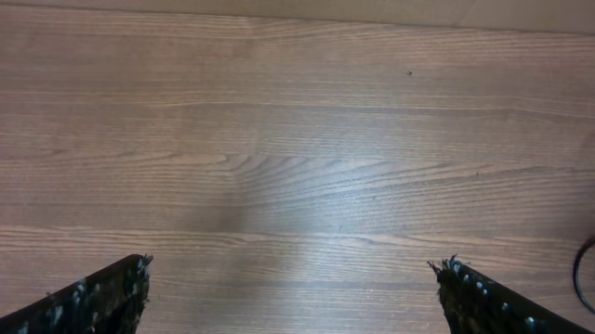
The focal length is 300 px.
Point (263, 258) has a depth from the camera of 0.461 metres.
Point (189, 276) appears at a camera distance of 0.451 metres.
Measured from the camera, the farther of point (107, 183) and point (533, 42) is point (533, 42).
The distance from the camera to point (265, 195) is 0.479 metres.
